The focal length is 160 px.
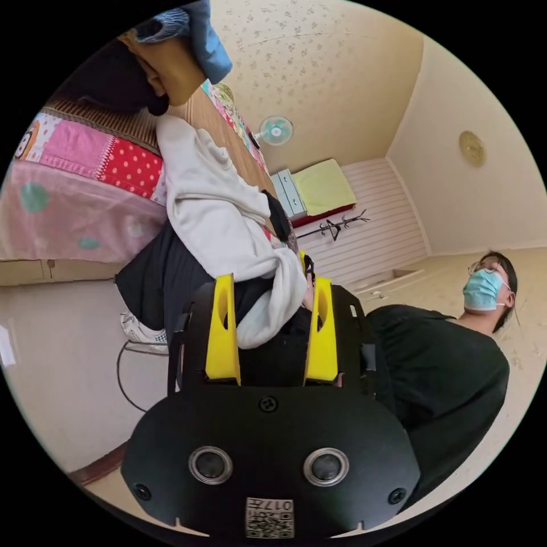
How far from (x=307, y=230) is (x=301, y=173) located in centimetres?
123.3

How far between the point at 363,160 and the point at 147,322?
4604 millimetres

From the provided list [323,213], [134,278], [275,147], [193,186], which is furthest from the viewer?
[323,213]

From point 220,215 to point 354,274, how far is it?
3.380 metres

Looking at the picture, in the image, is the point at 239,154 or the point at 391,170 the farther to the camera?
the point at 391,170

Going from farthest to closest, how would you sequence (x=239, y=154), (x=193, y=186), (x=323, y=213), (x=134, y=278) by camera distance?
(x=323, y=213), (x=239, y=154), (x=134, y=278), (x=193, y=186)

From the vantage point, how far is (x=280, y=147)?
2211mm

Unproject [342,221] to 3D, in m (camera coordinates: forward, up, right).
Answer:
(3.083, 1.195, 1.404)

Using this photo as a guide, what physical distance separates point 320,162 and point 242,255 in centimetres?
364.2

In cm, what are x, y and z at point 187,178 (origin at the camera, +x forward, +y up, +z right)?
(25.2, 19.7, -17.3)

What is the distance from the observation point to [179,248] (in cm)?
29.0

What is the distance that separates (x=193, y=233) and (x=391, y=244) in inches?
150.63

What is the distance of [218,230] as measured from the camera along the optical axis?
301 mm

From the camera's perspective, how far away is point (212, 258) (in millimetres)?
271

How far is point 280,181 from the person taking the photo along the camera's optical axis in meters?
2.869

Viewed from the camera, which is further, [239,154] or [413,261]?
[413,261]

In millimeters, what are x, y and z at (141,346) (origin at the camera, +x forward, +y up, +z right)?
(544, -308, -620)

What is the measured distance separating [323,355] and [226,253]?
0.849ft

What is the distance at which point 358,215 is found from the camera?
9.921 ft

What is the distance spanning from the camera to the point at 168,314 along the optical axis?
287 millimetres

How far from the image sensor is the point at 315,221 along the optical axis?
3229 millimetres

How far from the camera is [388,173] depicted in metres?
2.761
